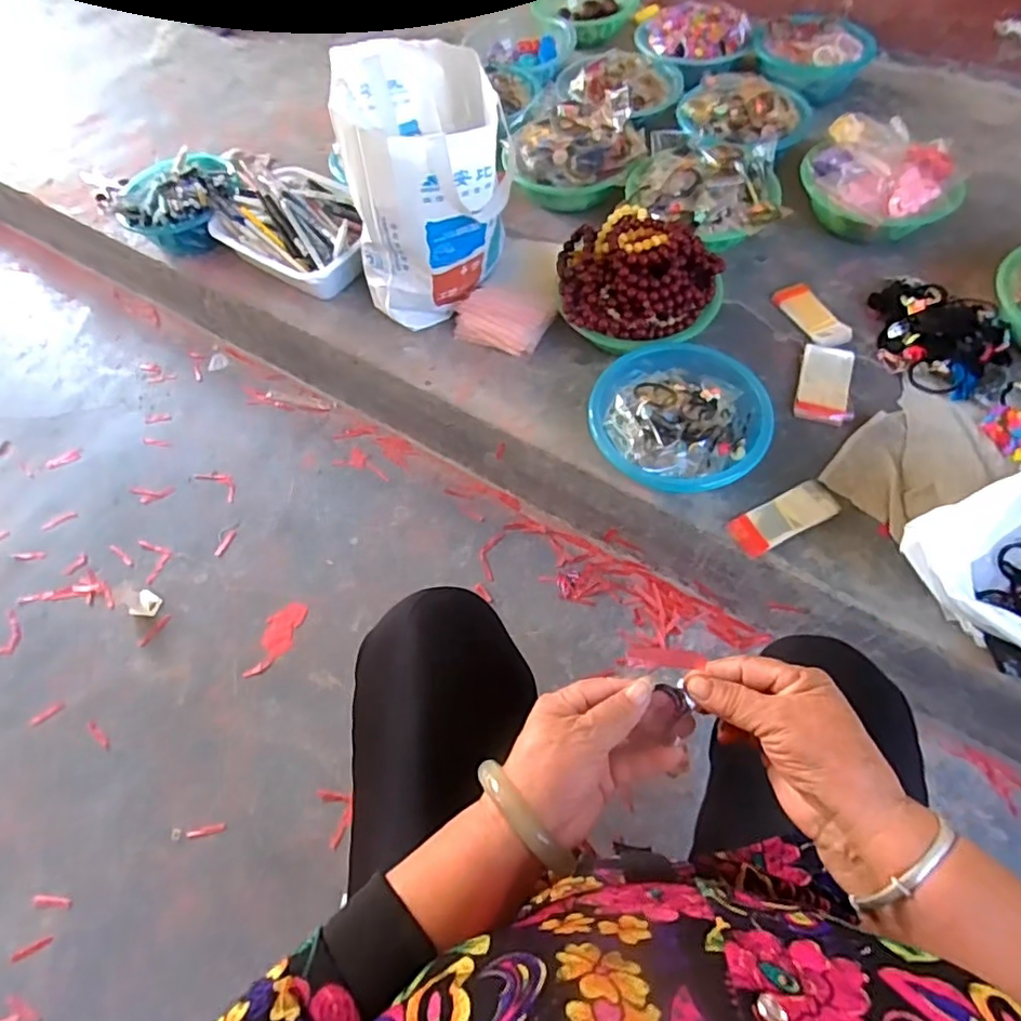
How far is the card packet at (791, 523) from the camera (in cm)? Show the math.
Opposite edges: (735, 544), (830, 494)
True size ≈ 13.6 cm
Size in the image = √((830 - 735)² + (544 - 494)²) = 107 px
Focal length ≈ 610 px
Distance = focal length · true size / size in the image = 610 · 13.6 / 107 = 77.5 cm
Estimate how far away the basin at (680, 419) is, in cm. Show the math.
Opposite edges: (587, 417), (774, 417)
True size ≈ 25.1 cm
Size in the image = 774 - 587 = 187 px
Distance = focal length · true size / size in the image = 610 · 25.1 / 187 = 81.9 cm
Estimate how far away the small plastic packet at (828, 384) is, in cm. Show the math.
Opposite edges: (833, 347), (821, 422)
True size ≈ 10.7 cm
Size in the image = √((833 - 821)² + (422 - 347)²) = 76 px
Distance = focal length · true size / size in the image = 610 · 10.7 / 76 = 85.9 cm
